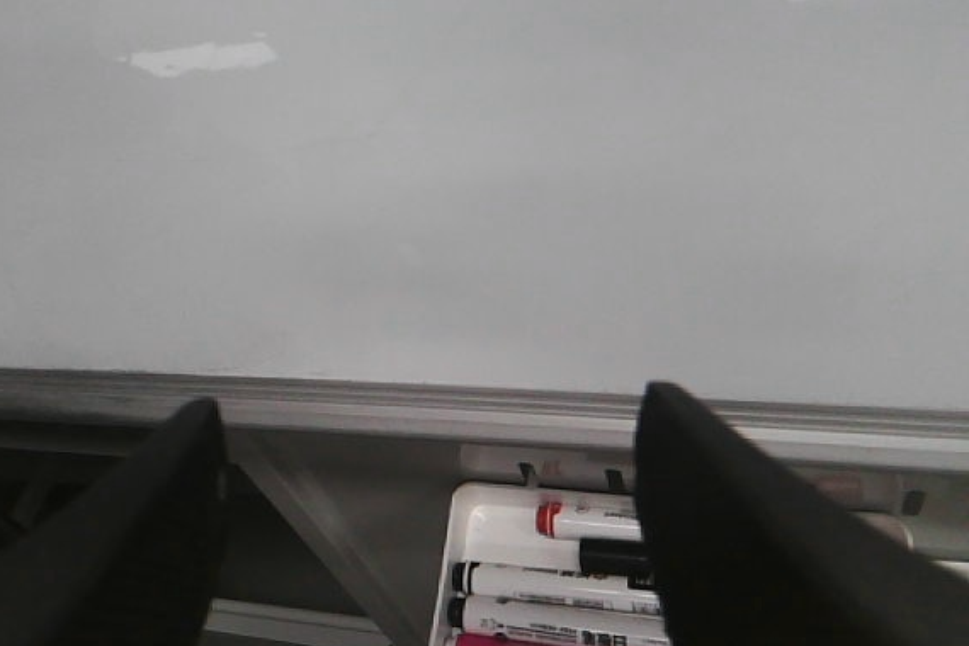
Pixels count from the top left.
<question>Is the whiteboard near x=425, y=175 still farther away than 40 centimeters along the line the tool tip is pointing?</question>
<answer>nope</answer>
